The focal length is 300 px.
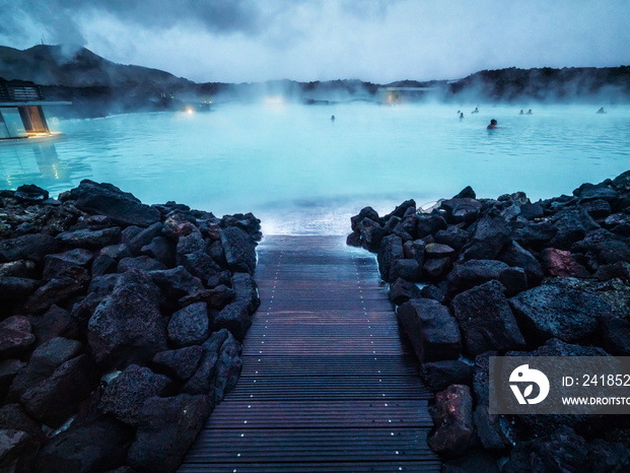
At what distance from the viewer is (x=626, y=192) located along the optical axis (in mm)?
4383

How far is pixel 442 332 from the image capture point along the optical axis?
7.78ft

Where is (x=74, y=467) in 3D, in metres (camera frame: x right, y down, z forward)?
(-1.31, 1.26, 1.72)

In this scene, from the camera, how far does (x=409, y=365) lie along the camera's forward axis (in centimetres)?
241

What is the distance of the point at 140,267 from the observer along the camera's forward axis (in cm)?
319

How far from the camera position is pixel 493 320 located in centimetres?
232

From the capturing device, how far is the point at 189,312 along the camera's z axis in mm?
2651

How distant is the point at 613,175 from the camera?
11.8m

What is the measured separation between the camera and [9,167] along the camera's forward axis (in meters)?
12.0

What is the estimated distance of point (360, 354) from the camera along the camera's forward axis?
8.32ft

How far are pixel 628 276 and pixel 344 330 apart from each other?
7.99 feet

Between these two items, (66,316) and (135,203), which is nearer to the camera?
(66,316)

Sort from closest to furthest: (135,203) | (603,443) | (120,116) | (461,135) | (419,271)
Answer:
1. (603,443)
2. (419,271)
3. (135,203)
4. (461,135)
5. (120,116)

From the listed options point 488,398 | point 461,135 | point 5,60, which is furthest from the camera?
point 5,60

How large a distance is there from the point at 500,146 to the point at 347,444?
64.3 ft

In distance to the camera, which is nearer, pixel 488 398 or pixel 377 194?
pixel 488 398

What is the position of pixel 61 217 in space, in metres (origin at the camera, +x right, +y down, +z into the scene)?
(-3.18, -0.24, 3.96)

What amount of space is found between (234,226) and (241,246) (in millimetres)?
499

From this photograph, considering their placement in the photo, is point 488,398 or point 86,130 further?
point 86,130

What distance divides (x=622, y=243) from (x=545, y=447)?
2306mm

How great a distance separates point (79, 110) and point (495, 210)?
42.8 metres

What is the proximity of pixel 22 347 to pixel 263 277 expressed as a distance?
2.03 meters

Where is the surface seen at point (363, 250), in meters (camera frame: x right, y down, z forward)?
(0.71, 0.20, 4.32)
